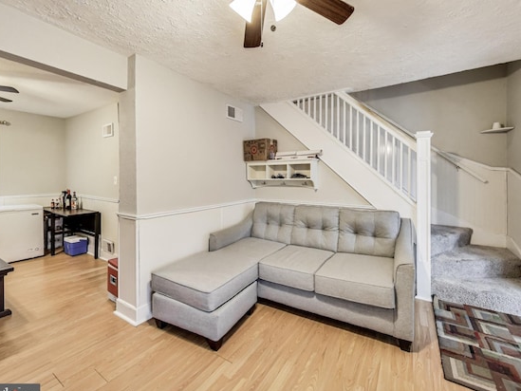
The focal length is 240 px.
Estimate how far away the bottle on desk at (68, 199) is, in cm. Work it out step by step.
Opposite edges: (68, 188), (68, 209)
Real span ≈ 36.9 cm
Span in the image = 209 - 188 = 21 px
Distance from the camera = focal length * real span / span in the image = 240 * 36.9 / 21 = 421.7 cm
